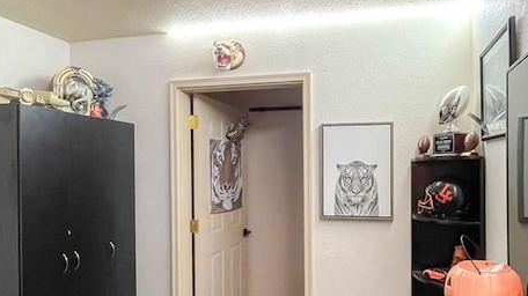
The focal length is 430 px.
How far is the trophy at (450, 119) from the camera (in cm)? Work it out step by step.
Endpoints: (456, 87), (446, 155)
Physical span ≈ 37.6 cm
Span in pixels = sqrt((456 - 446)^2 + (155 - 87)^2) = 69 px
Depth = focal length * physical span / span in pixels = 430 * 37.6 / 69 = 234.3 cm
